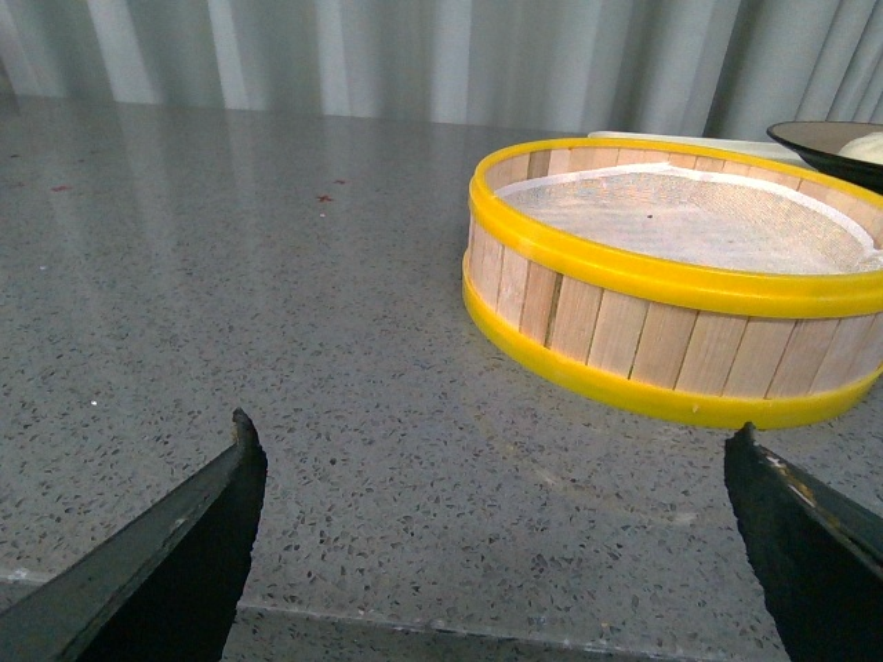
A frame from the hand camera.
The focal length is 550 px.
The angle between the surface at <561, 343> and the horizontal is 88°.
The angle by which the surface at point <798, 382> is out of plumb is 1°.
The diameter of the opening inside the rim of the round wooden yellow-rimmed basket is 8.8 inches.
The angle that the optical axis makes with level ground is 31°.
